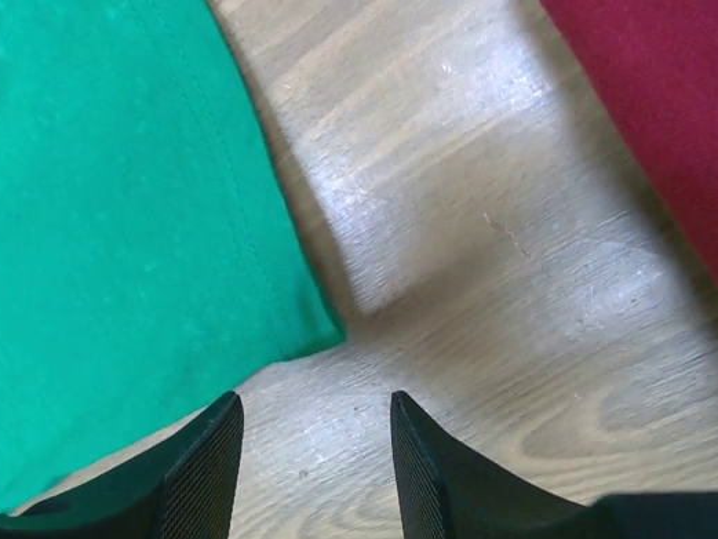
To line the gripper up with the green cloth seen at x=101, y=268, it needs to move 8 centimetres left.
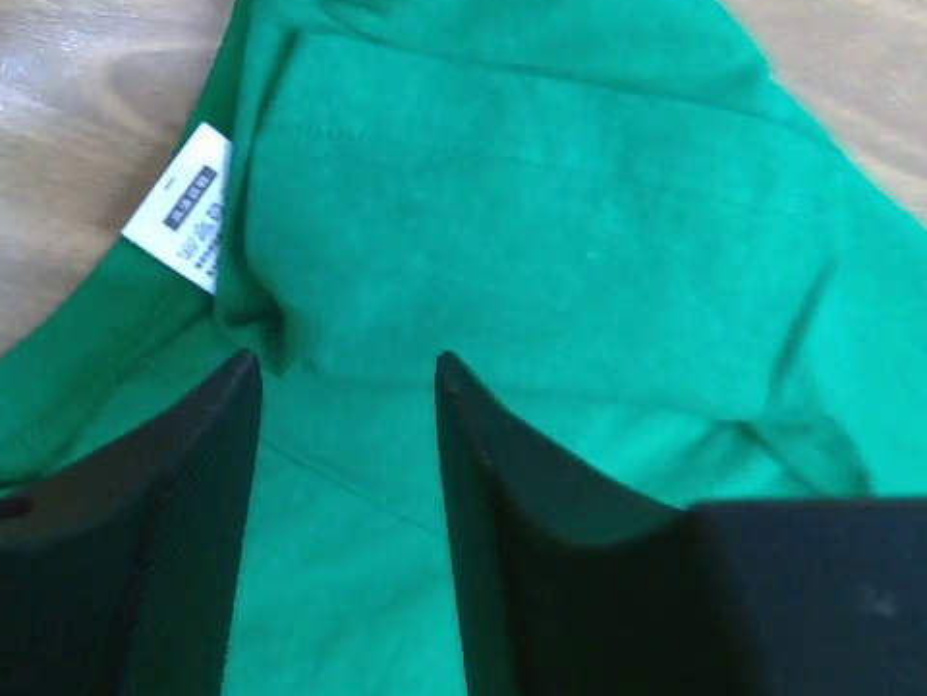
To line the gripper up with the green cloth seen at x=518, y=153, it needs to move 4 centimetres right.
